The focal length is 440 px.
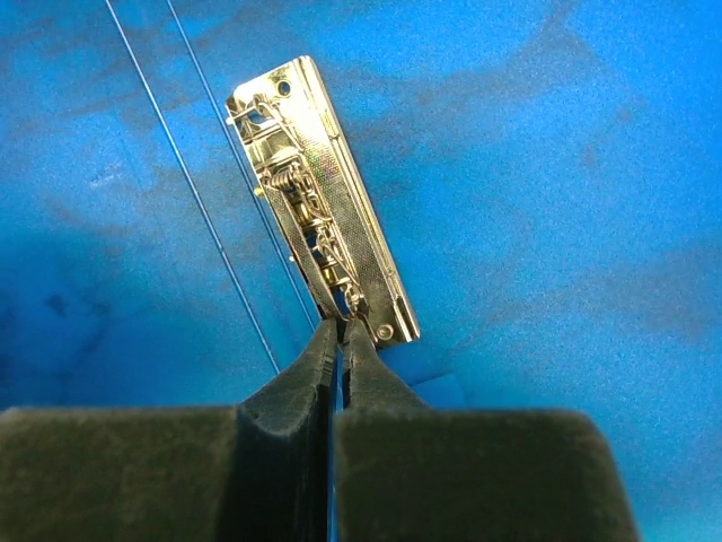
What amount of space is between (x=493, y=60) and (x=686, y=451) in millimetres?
158

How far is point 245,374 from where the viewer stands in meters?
0.164

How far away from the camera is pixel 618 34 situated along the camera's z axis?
0.135m

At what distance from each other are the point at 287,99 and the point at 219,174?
34mm

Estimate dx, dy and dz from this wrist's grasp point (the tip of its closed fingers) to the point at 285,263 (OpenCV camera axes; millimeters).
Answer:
(-22, -23, 6)

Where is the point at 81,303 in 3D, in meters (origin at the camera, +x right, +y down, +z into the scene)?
(-0.104, 0.011, 0.161)

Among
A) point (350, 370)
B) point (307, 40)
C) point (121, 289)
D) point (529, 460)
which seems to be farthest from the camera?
point (121, 289)

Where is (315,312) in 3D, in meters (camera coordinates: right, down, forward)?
(-0.018, 0.013, 0.158)

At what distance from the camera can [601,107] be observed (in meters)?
0.140

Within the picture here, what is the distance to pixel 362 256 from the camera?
14.8cm

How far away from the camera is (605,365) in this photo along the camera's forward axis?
158mm

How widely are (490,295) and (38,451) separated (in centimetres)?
14.0

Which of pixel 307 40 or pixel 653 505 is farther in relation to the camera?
pixel 653 505

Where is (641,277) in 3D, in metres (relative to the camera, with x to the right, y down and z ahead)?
(0.095, 0.001, 0.151)

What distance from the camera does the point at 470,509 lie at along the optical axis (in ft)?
0.093

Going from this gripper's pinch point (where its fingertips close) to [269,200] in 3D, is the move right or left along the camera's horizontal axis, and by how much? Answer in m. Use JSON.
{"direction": "left", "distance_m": 0.026}

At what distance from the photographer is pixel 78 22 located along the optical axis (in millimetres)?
141

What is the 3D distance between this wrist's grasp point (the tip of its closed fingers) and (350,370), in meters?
0.051

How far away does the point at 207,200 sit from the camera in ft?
0.496

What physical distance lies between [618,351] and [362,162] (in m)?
0.113

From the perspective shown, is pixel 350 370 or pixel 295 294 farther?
pixel 295 294

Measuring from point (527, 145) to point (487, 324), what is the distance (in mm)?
62

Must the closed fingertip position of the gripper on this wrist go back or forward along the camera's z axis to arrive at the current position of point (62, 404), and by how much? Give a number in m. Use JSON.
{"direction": "forward", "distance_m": 0.022}

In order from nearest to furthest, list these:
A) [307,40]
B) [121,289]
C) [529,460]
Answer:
[529,460] < [307,40] < [121,289]

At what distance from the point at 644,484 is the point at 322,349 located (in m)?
0.144

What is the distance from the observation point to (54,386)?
0.169 m

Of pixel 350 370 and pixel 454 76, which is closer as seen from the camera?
pixel 350 370
